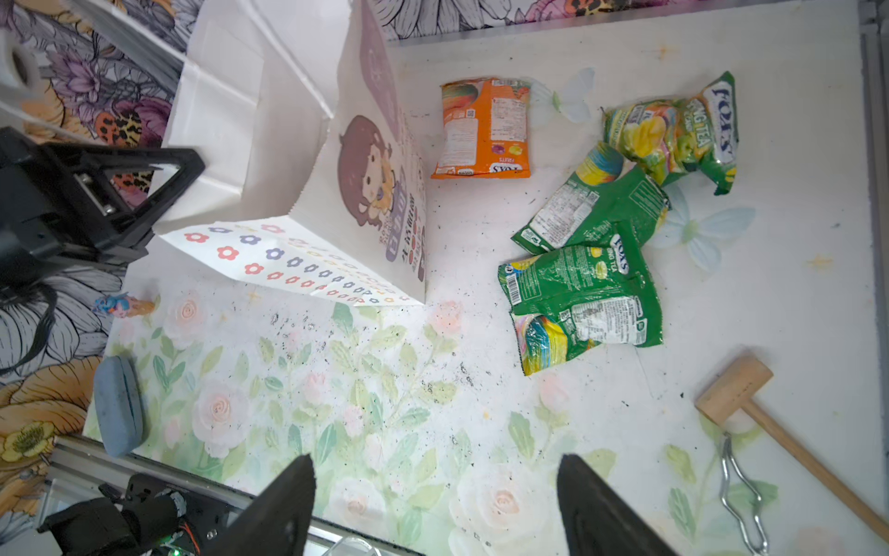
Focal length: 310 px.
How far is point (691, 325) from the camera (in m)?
0.360
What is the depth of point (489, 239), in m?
0.435
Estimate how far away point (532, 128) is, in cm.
44.7
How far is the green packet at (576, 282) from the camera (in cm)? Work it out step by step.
True size ≈ 11.5 cm
Edge pixels: (567, 247), (593, 346)
Apparent size = √((593 − 567)² + (346 − 247)²) = 102 px
Distance = focal length × true size ÷ apparent size = 310 × 11.5 ÷ 102 = 35.0 cm
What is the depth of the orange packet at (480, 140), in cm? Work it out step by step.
True size ≈ 14.1 cm
Edge pixels: (480, 78), (481, 177)
Apparent size = √((481 − 480)² + (177 − 78)²) = 99 px
Distance = focal length × true size ÷ apparent size = 310 × 14.1 ÷ 99 = 44.2 cm
